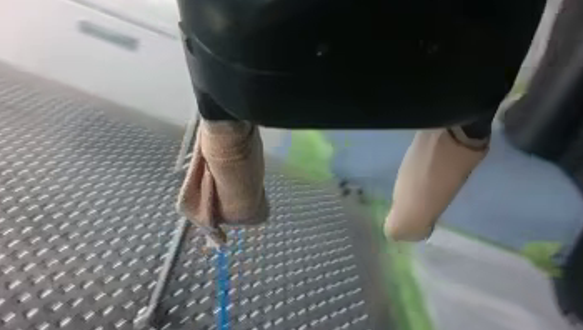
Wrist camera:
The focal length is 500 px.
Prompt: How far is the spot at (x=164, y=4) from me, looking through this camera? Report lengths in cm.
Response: 119 centimetres

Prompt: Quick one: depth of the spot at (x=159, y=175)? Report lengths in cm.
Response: 54 centimetres

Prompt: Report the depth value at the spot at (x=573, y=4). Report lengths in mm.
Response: 1135 millimetres

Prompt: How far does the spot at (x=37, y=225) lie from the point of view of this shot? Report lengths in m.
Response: 0.39 metres

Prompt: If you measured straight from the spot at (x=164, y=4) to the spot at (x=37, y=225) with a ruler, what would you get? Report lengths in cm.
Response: 91 centimetres

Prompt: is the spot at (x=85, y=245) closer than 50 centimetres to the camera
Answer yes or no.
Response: yes

